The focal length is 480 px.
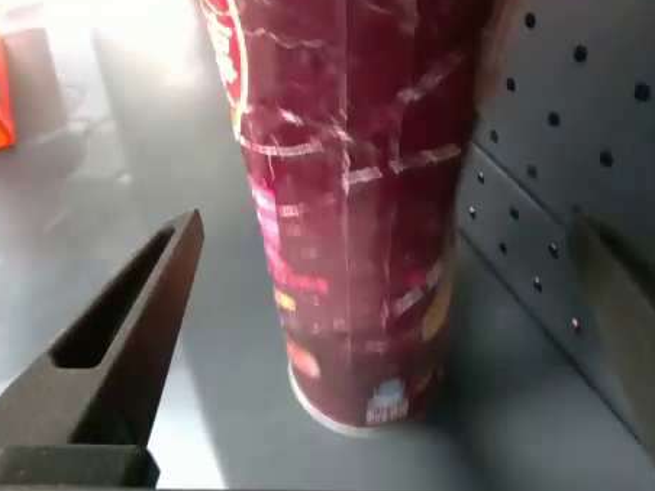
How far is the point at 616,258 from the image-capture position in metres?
0.098

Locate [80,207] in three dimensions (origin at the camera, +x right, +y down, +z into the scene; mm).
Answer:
(-136, -21, 274)

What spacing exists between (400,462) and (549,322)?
0.324 feet

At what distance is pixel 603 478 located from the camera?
188 mm

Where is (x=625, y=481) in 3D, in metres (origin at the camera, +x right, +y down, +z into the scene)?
(0.120, 0.095, 0.187)

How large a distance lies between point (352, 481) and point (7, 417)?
150 millimetres

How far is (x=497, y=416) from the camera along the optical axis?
207 mm

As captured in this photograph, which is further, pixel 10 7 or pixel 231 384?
pixel 10 7

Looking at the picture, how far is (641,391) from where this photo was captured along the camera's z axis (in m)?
0.089

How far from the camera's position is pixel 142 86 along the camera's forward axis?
0.339m

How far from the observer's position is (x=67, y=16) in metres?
0.404

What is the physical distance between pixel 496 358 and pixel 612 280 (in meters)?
0.137

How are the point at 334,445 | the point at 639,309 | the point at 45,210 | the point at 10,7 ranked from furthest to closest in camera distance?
the point at 10,7
the point at 45,210
the point at 334,445
the point at 639,309

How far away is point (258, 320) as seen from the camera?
0.241 metres

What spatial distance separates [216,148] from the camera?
0.300 metres

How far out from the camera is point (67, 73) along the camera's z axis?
0.353 metres

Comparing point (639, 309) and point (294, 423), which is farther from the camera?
point (294, 423)

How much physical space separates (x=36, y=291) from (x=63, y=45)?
0.228 meters

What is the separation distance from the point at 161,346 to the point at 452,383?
0.510ft

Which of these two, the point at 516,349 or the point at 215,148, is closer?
the point at 516,349

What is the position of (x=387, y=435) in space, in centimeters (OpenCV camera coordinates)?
(2.6, 8.1, 20.3)

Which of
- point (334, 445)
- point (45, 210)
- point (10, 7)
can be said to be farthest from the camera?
point (10, 7)

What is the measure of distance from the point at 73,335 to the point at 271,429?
140mm
